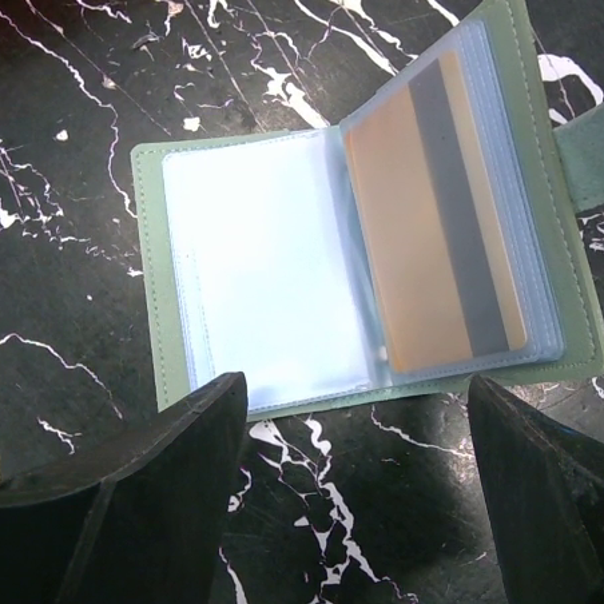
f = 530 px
The tan-orange credit card at pixel [433, 237] lies roughly 50 mm from the fingertips.
